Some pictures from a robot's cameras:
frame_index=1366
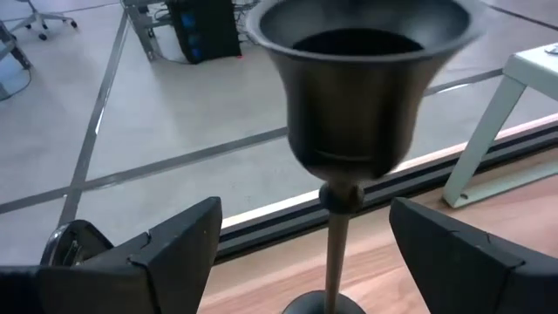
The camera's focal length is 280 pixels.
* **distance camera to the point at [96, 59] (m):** 2.6
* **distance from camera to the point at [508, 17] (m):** 2.5
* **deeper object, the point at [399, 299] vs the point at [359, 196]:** point at [399, 299]
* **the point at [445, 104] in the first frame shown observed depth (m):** 1.8
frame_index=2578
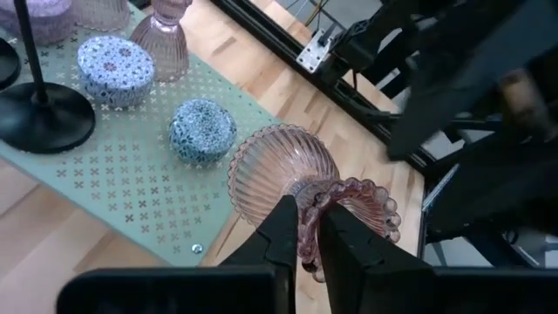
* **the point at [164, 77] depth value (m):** 0.3
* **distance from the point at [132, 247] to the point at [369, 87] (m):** 0.6
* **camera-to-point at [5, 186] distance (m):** 0.3
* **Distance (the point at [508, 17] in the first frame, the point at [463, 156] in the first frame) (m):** 3.2
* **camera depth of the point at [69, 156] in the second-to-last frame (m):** 1.7
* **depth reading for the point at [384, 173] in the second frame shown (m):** 0.6
